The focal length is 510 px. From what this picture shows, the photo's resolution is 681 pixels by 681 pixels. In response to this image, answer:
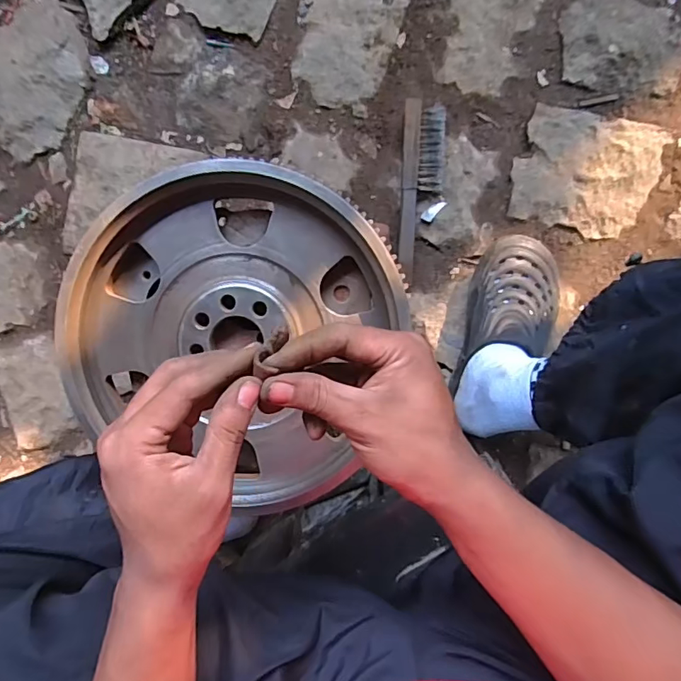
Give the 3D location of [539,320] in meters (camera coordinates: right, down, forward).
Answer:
(0.251, -0.025, 0.657)

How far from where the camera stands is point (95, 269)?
45.0 cm

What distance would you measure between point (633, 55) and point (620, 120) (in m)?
0.077

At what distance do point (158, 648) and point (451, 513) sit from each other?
176 mm

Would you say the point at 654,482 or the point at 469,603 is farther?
the point at 469,603

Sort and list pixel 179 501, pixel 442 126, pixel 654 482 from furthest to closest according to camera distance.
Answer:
pixel 442 126 > pixel 654 482 > pixel 179 501

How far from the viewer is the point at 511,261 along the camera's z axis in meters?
0.653

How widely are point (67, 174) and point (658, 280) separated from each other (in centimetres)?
76.7

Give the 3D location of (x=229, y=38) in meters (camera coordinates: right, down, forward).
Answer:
(-0.157, -0.424, 0.729)

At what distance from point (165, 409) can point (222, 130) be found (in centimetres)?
58.7

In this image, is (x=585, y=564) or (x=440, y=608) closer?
(x=585, y=564)

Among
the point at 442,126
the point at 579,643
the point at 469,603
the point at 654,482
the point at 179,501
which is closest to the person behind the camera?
the point at 179,501

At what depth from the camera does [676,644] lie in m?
0.273

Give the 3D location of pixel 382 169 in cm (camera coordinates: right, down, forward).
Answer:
(5.7, -24.0, 73.2)

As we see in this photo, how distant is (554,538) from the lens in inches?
11.46

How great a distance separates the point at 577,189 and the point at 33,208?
78.0 centimetres

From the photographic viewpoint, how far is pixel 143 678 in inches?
10.20

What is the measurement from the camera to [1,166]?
757 millimetres

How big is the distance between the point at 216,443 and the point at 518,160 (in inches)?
24.23

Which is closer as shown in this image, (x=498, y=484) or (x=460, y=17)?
(x=498, y=484)

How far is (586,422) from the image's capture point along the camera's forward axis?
471 millimetres

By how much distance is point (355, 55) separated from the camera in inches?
28.34

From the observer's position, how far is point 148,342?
465mm
